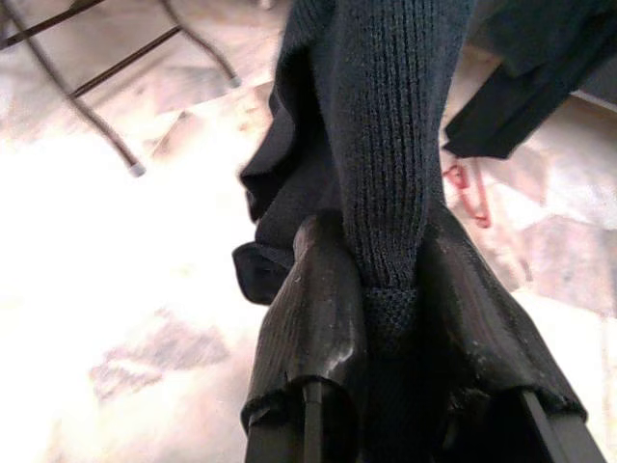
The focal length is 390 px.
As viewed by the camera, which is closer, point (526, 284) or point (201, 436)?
point (201, 436)

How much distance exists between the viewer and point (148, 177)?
90.4cm

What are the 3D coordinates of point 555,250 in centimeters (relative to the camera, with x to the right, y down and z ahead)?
(64.8, 6.6, 100.9)

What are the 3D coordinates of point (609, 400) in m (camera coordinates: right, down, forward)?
(0.645, 0.377, 0.825)

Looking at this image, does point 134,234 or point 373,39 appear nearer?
point 373,39

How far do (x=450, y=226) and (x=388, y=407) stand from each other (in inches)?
1.31

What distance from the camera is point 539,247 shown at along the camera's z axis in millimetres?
1004

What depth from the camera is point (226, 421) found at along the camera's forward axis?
0.68m

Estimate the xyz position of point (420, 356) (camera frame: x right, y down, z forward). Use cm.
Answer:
(1.8, 2.2, 6.3)

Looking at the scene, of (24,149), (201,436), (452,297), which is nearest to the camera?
(452,297)

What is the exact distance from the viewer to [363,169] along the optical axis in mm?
63

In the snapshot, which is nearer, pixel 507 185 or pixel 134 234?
pixel 134 234

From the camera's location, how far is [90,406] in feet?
2.15

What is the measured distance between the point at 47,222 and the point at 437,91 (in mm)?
953

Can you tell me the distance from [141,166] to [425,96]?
0.95 metres

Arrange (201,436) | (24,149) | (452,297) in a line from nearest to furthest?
(452,297) → (201,436) → (24,149)

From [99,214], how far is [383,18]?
914mm

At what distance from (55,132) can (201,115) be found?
1.149 feet

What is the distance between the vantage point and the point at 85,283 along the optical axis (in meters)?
0.76

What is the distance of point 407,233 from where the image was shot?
65 mm

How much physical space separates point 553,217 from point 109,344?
1.14 m

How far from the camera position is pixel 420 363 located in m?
0.06

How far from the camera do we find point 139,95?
103.0 cm
